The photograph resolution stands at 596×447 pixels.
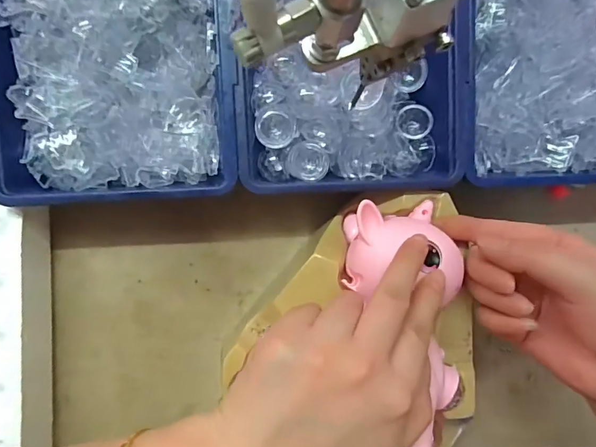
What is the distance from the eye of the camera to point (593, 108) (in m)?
0.274

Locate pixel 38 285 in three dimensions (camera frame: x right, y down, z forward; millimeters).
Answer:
(-164, 40, 266)

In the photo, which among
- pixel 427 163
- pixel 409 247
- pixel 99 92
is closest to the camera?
pixel 409 247

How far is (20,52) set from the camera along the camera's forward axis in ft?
0.814

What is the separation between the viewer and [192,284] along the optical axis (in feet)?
0.990

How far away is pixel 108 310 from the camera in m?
0.294

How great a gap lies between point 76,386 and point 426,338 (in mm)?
242

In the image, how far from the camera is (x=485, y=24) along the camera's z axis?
27.2 cm

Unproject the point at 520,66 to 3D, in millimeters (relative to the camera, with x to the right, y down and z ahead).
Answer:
(149, -105, 277)

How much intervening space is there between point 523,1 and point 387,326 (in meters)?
0.231

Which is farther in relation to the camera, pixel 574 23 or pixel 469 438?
pixel 469 438

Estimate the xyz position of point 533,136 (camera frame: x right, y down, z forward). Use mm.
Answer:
(162, -59, 283)

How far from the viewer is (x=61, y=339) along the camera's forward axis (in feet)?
0.953

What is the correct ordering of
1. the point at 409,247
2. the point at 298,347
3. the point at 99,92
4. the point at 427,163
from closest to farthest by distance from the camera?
the point at 298,347, the point at 409,247, the point at 99,92, the point at 427,163

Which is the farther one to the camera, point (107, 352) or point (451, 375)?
point (107, 352)

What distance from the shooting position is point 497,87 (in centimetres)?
28.3

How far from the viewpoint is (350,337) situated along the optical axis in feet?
0.606

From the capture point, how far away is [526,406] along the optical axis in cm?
31.1

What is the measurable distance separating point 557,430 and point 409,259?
20.9 centimetres

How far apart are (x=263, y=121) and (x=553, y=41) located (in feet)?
0.639

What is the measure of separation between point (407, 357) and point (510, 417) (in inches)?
7.31

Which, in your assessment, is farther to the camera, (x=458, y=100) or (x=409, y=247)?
(x=458, y=100)

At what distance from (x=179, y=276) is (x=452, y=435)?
0.215 m
